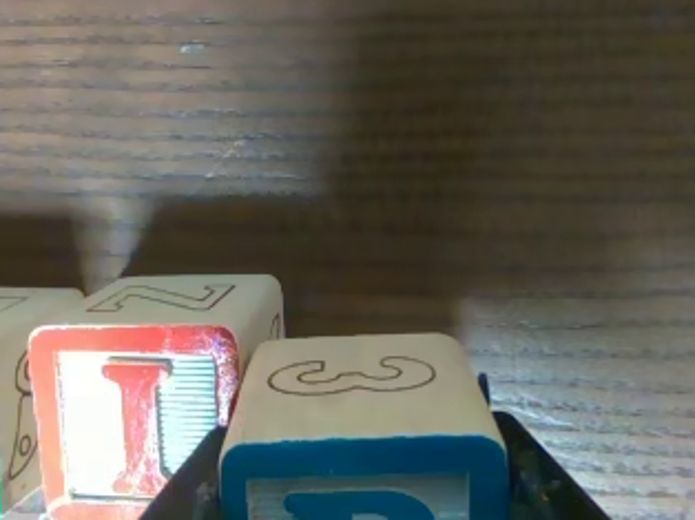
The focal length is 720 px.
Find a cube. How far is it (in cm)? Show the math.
Location: (364, 461)
Opposite edges: (220, 480), (507, 480)
Size in pixels = 507 - 220 = 287 px
Actual size ≈ 3.1 cm
Depth = focal length · actual size / size in pixels = 720 · 3.1 / 287 = 7.8 cm
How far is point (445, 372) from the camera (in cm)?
9.0
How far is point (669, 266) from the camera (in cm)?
11.7
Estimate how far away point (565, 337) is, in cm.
12.0
